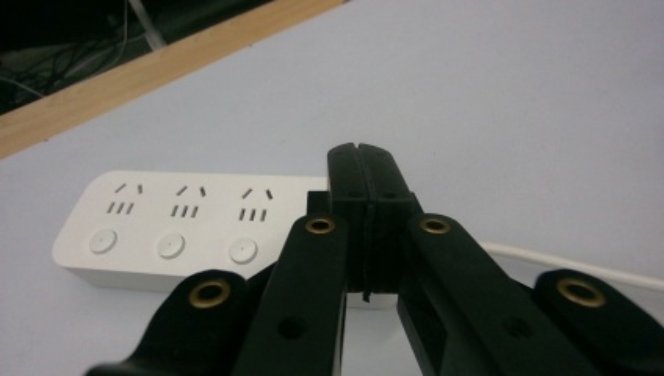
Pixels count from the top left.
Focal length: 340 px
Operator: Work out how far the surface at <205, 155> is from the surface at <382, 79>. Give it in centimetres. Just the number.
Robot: 16.7
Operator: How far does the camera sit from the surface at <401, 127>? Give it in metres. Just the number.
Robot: 0.271
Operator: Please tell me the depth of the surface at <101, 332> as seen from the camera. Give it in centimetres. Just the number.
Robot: 20.2
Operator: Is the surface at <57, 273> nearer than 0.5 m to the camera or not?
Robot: yes
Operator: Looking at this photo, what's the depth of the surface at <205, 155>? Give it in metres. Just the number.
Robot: 0.274
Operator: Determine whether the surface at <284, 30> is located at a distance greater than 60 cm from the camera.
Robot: no
